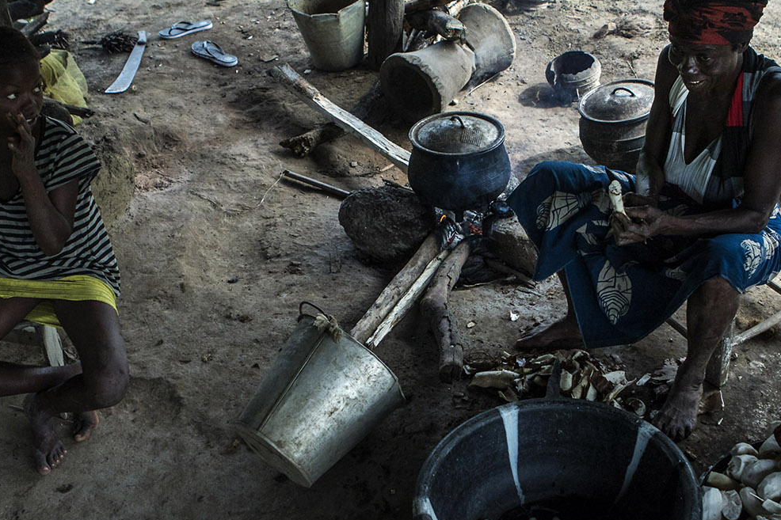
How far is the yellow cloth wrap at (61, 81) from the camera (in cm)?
458.6
